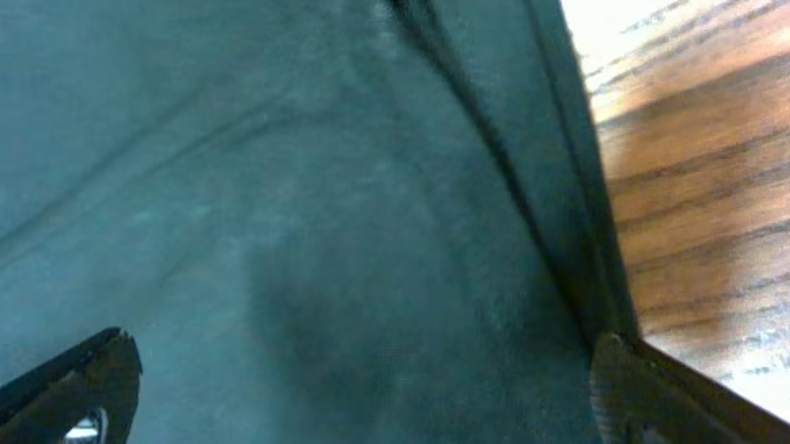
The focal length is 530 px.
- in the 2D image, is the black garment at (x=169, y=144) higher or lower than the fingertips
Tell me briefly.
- In the 2D image, the black garment at (x=169, y=144) appears higher than the fingertips.
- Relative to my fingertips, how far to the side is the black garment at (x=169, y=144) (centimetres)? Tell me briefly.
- Close to 5.1 cm to the left.
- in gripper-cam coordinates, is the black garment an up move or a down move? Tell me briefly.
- Up in the wrist-cam view.
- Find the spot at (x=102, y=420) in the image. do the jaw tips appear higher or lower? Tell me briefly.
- In the image, the jaw tips appear higher than the spot at (x=102, y=420).
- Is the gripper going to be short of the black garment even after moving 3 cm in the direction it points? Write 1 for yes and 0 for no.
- 1
